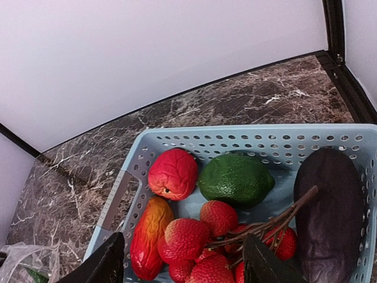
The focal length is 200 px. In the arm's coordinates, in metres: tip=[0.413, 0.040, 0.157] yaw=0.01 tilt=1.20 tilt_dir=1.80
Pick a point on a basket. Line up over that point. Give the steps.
Basket: pixel (235, 136)
Spot straight below the gripper: (232, 258)
Offset right in the image ~ 0.023 m
Offset up in the image ~ 0.120 m
Image right, in the arm's axes = (cos(yaw), sin(yaw)) = (cos(0.01), sin(0.01)) = (1.000, 0.010)
Image up, in the arm's axes = (-sin(yaw), cos(yaw)) = (-0.010, 1.000)
Move = offset right * image right + offset up * image up = 0.023 * (1.000, 0.010) + 0.120 * (-0.010, 1.000) = (0.022, 0.120) m
Target = tip + move = (0.413, 0.040) + (0.022, 0.120) = (0.435, 0.160) m
Length of the move = sqrt(0.022**2 + 0.120**2) = 0.122 m
Lined up before moving (within 0.02 m)? 0.122 >= 0.02, so no
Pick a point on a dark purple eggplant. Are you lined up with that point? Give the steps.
Dark purple eggplant: pixel (329, 212)
Spot straight below the gripper: (232, 258)
Offset right in the image ~ 0.090 m
Offset up in the image ~ 0.017 m
Image right, in the arm's axes = (cos(yaw), sin(yaw)) = (cos(0.01), sin(0.01)) = (1.000, 0.010)
Image up, in the arm's axes = (-sin(yaw), cos(yaw)) = (-0.010, 1.000)
Move = offset right * image right + offset up * image up = 0.090 * (1.000, 0.010) + 0.017 * (-0.010, 1.000) = (0.090, 0.018) m
Target = tip + move = (0.413, 0.040) + (0.090, 0.018) = (0.503, 0.058) m
Length of the move = sqrt(0.090**2 + 0.018**2) = 0.092 m
Lined up (within 0.02 m)? 0.092 >= 0.02, so no
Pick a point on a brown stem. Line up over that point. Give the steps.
Brown stem: pixel (271, 224)
Spot straight below the gripper: (232, 258)
Offset right in the image ~ 0.039 m
Offset up in the image ~ 0.021 m
Image right, in the arm's axes = (cos(yaw), sin(yaw)) = (cos(0.01), sin(0.01)) = (1.000, 0.010)
Image up, in the arm's axes = (-sin(yaw), cos(yaw)) = (-0.010, 1.000)
Move = offset right * image right + offset up * image up = 0.039 * (1.000, 0.010) + 0.021 * (-0.010, 1.000) = (0.039, 0.021) m
Target = tip + move = (0.413, 0.040) + (0.039, 0.021) = (0.452, 0.061) m
Length of the move = sqrt(0.039**2 + 0.021**2) = 0.044 m
Lined up before moving (within 0.02 m)? 0.044 >= 0.02, so no
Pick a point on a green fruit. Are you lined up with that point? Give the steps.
Green fruit: pixel (235, 179)
Spot straight below the gripper: (232, 258)
Offset right in the image ~ 0.012 m
Offset up in the image ~ 0.079 m
Image right, in the arm's axes = (cos(yaw), sin(yaw)) = (cos(0.01), sin(0.01)) = (1.000, 0.010)
Image up, in the arm's axes = (-sin(yaw), cos(yaw)) = (-0.010, 1.000)
Move = offset right * image right + offset up * image up = 0.012 * (1.000, 0.010) + 0.079 * (-0.010, 1.000) = (0.011, 0.079) m
Target = tip + move = (0.413, 0.040) + (0.011, 0.079) = (0.424, 0.119) m
Length of the move = sqrt(0.011**2 + 0.079**2) = 0.080 m
Lined up (within 0.02 m)? 0.080 >= 0.02, so no
